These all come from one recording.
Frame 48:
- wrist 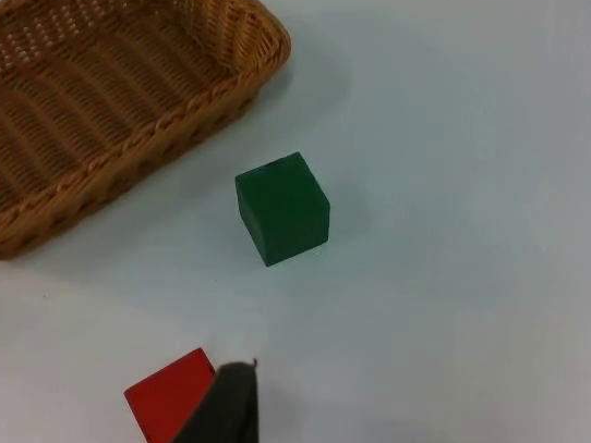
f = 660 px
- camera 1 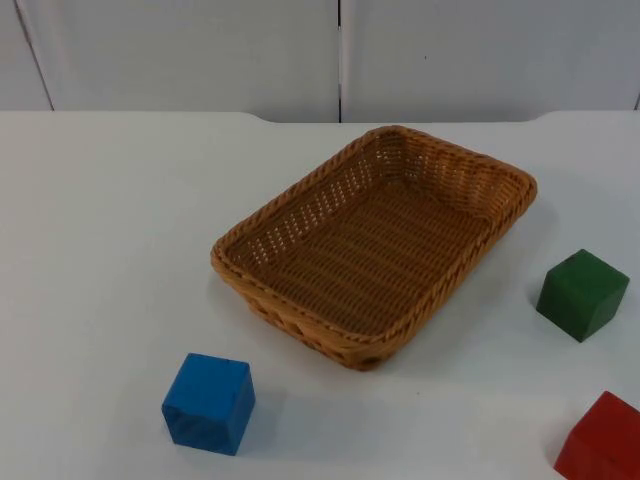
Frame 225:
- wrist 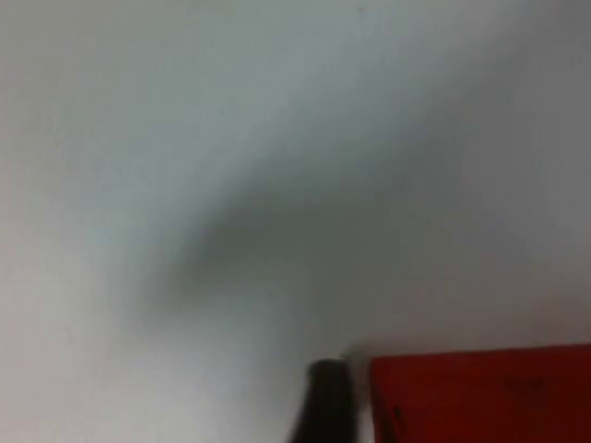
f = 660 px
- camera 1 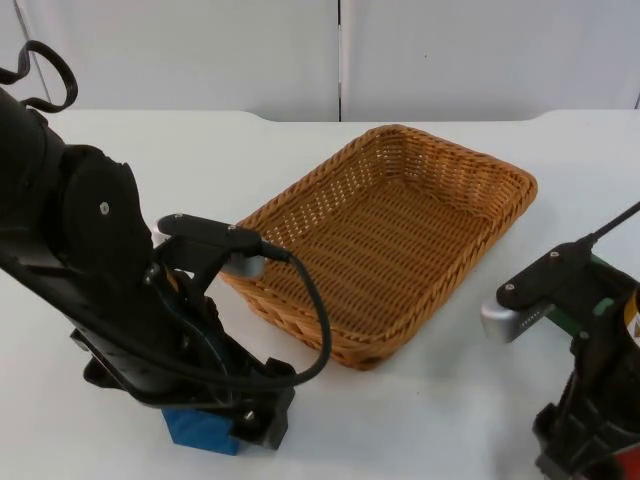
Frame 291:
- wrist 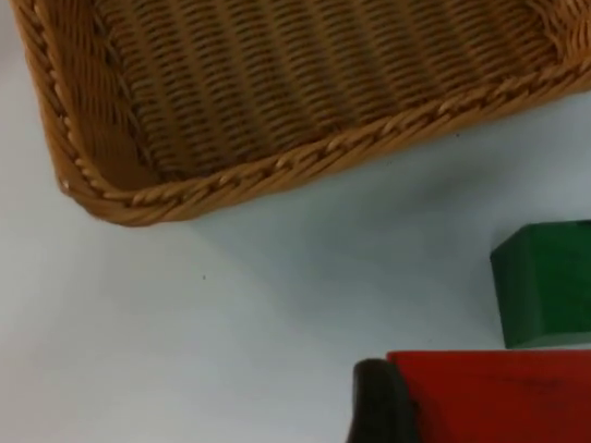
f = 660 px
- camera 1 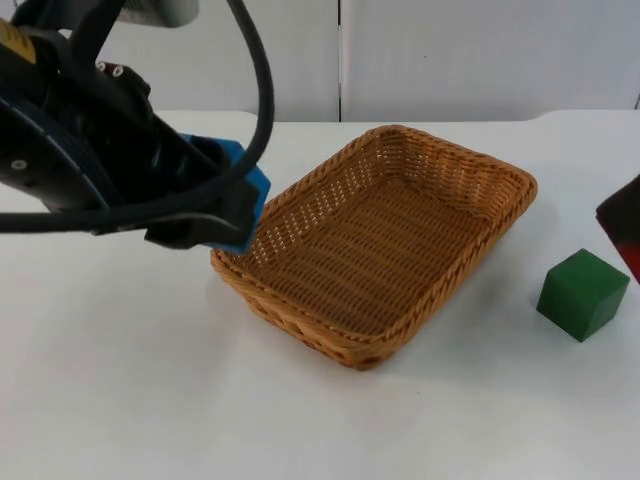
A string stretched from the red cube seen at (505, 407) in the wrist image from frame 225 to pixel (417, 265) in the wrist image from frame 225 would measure 3 centimeters.
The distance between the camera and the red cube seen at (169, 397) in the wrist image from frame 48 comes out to 36 centimeters.
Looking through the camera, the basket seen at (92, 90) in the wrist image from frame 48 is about 53 centimeters away.
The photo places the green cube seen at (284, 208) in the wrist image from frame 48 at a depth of 43 centimeters.
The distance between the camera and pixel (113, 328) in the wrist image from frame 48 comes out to 44 centimeters.
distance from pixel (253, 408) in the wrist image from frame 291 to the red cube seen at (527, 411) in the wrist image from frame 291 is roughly 22 centimeters
